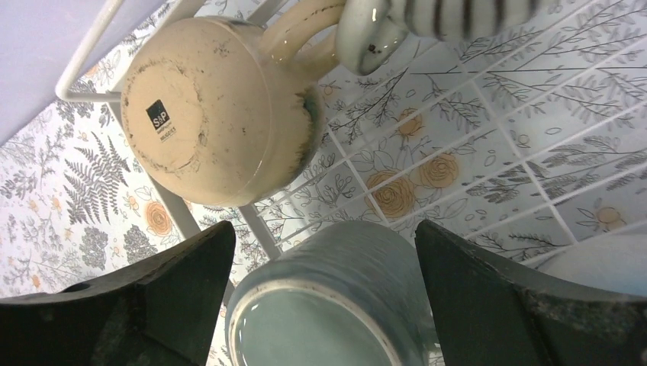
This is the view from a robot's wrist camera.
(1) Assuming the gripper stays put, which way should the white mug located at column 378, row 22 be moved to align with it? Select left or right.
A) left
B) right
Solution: A
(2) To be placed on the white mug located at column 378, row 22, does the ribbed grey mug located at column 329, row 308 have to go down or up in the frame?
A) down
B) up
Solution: B
